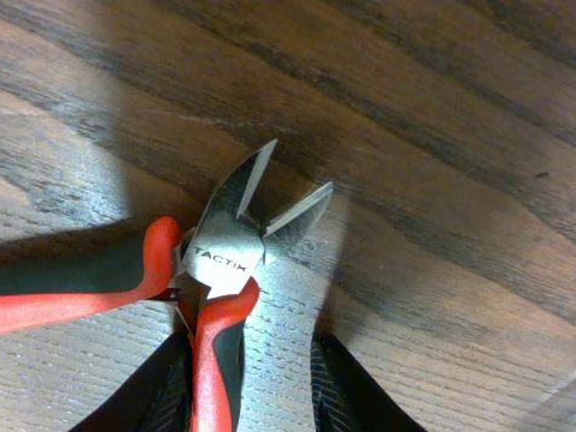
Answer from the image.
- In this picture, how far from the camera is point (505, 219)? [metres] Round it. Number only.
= 0.08
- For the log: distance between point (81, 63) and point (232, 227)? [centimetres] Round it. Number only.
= 4
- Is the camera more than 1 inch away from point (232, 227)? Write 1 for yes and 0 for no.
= 1
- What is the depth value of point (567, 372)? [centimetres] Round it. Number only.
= 11
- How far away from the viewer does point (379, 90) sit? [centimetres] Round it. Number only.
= 7
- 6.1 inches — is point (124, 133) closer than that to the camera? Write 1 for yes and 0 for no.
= 1
